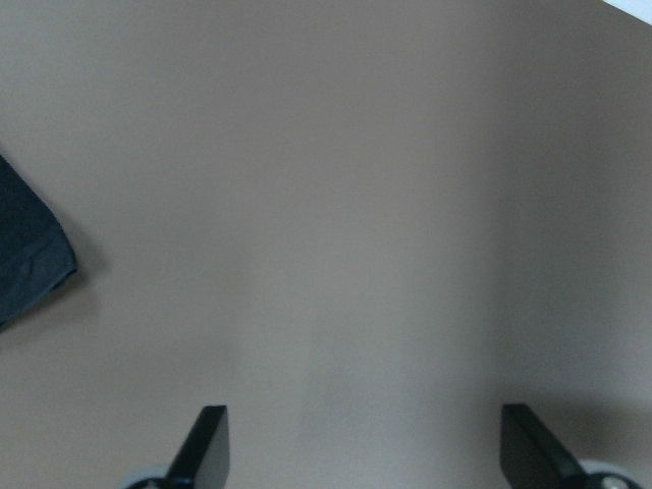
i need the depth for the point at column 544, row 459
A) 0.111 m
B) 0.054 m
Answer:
A
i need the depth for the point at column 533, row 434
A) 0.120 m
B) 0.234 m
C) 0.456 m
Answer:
A
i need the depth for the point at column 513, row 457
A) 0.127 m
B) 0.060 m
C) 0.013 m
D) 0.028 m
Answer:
A
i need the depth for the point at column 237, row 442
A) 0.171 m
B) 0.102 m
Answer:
A
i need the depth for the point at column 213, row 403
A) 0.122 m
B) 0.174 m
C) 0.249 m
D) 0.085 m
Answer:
B
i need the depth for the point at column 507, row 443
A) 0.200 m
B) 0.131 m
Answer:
B
